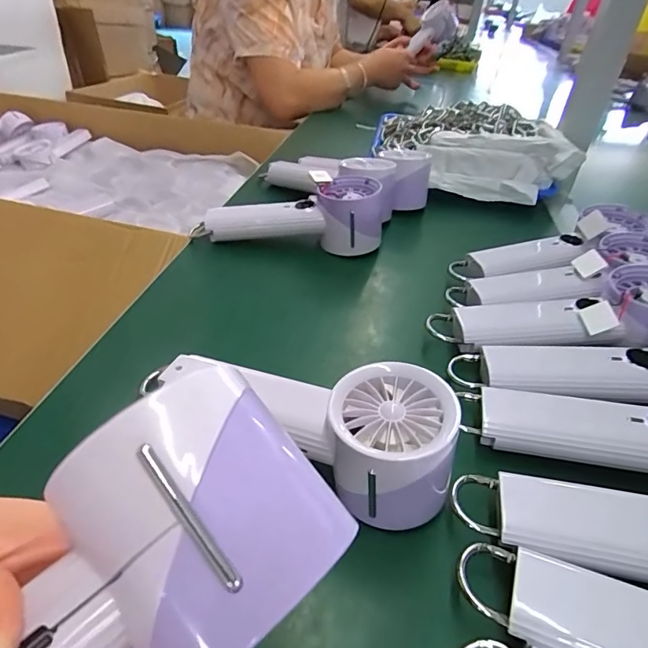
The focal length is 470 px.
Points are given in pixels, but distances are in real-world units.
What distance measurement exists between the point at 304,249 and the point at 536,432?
0.949 ft

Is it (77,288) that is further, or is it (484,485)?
(77,288)

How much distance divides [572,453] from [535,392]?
0.134 feet

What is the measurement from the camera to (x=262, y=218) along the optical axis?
480mm

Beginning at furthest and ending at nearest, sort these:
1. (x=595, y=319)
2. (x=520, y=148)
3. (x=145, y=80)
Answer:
1. (x=145, y=80)
2. (x=520, y=148)
3. (x=595, y=319)

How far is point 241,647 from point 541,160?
25.18 inches

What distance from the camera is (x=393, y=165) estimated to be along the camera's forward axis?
0.527 m

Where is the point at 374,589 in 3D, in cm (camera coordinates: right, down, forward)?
(2.4, 12.6, 22.4)

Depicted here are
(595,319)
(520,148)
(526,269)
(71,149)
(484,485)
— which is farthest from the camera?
(71,149)

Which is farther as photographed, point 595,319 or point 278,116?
point 278,116

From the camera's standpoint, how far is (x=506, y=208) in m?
0.591

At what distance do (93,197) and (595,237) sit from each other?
68.9 centimetres

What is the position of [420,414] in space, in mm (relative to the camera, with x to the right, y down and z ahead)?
(47, 44, 230)

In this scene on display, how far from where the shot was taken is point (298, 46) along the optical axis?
93.7 cm

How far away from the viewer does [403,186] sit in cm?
55.5

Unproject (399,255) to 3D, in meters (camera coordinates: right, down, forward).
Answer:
(0.078, -0.072, 0.495)

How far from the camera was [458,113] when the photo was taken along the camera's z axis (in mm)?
688

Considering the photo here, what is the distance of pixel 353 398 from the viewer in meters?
0.240

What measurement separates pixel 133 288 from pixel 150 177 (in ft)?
1.377

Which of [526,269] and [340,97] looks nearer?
[526,269]

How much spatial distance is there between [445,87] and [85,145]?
1325 millimetres

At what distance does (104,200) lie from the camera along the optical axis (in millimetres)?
729

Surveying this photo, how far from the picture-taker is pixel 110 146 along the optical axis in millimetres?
941
